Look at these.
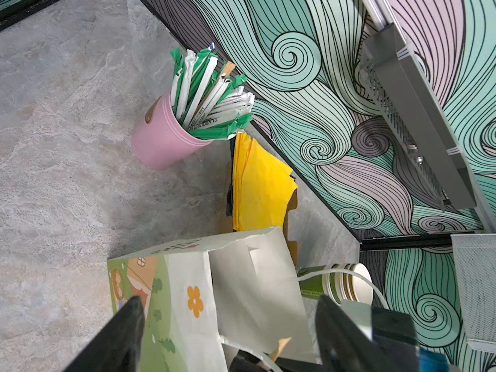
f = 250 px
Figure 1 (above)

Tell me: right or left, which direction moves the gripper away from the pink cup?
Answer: right
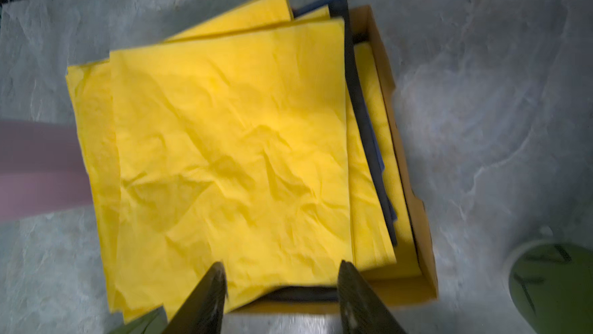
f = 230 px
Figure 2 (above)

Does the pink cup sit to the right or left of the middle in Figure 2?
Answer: left
